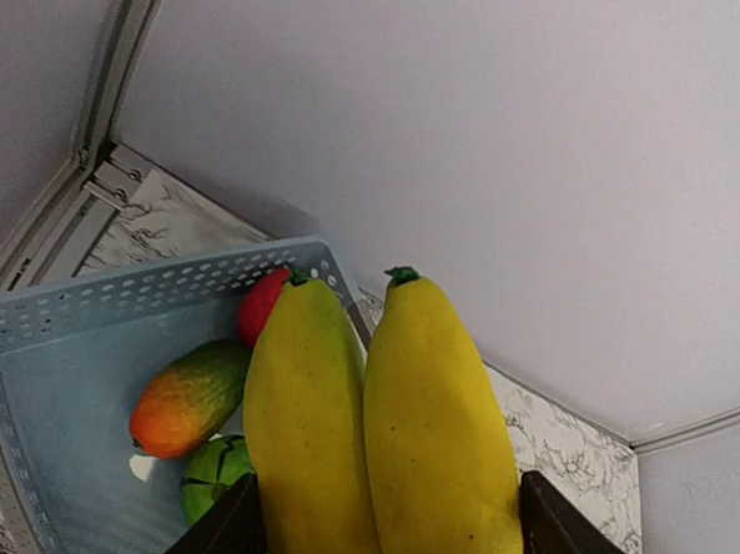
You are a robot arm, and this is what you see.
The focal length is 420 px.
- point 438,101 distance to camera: 30.3 cm.
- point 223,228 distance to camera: 39.5 cm.
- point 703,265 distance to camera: 37.9 cm.
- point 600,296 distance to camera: 44.8 cm.
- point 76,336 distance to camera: 26.4 cm.
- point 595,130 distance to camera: 29.2 cm.
